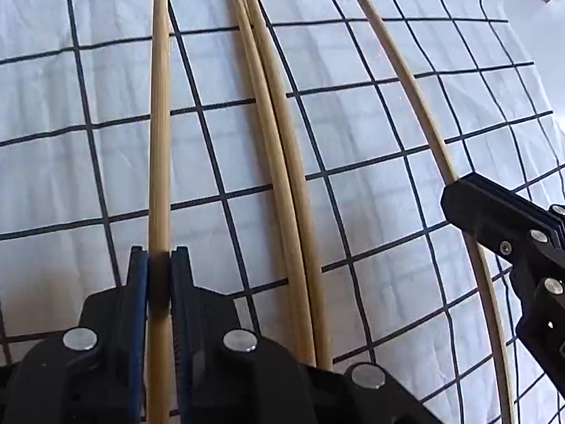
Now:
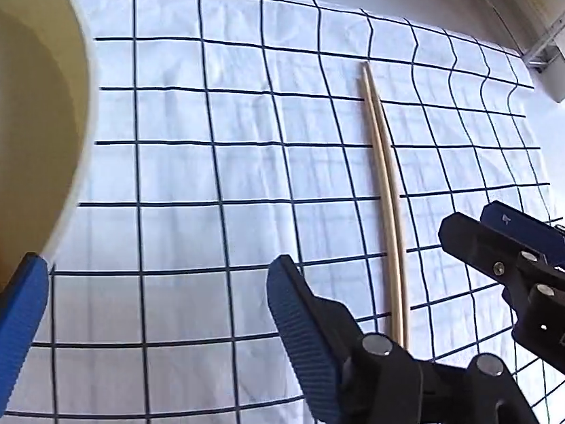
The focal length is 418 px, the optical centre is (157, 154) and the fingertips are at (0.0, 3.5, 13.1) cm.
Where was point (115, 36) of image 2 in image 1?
out of view
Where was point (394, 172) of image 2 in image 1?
[296, 139]
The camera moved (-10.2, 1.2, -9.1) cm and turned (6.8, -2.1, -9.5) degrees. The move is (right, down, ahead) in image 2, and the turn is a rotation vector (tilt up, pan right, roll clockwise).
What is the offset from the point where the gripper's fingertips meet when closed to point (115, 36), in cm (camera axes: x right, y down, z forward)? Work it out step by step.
Same point in image 1: out of view, so can't triangulate
Depth by eye ≈ 28.1 cm
Right of the camera ≈ -2.9 cm
Down from the camera ≈ -8.2 cm
From the fingertips = (right, down, depth) - fingertips = (-2.9, -8.2, 28.1) - (0.0, 3.5, 13.1) = (-2.9, -11.7, 15.0) cm
Would closing now pinch that exact spot? no
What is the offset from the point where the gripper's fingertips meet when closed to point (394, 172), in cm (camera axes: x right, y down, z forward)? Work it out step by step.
Same point in image 1: (296, 139)
Lens distortion: too large to triangulate
Depth by eye ≈ 25.5 cm
Right of the camera ≈ 16.4 cm
Down from the camera ≈ 1.3 cm
From the fingertips = (right, down, depth) - fingertips = (16.4, 1.3, 25.5) - (0.0, 3.5, 13.1) = (16.4, -2.2, 12.4) cm
Would closing now pinch that exact spot? no
